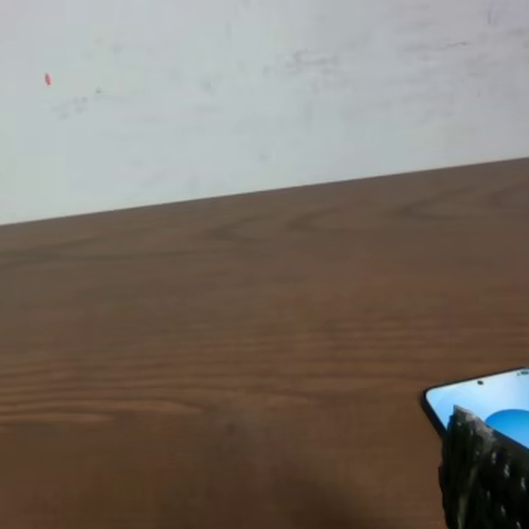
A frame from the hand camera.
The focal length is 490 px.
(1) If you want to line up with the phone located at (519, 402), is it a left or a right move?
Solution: right
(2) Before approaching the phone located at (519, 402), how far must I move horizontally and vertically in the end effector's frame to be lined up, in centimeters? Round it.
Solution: right: 17 centimeters / down: 12 centimeters
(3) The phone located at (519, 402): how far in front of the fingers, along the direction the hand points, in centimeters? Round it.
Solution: 15 centimeters
